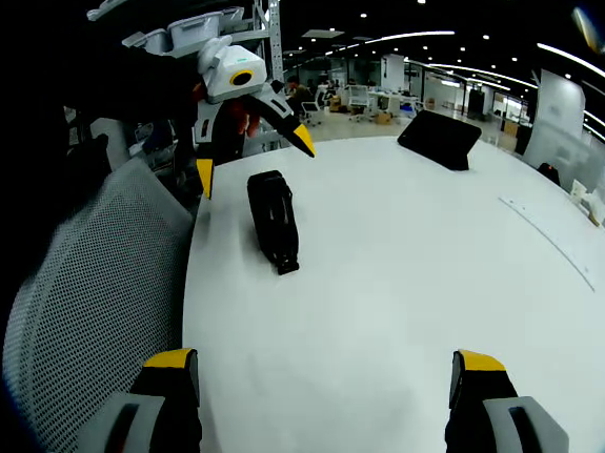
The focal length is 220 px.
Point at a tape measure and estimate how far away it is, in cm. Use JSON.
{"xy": [273, 218], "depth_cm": 22.7}
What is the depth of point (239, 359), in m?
0.161
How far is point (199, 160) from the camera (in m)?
0.234
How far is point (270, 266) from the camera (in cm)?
24.3
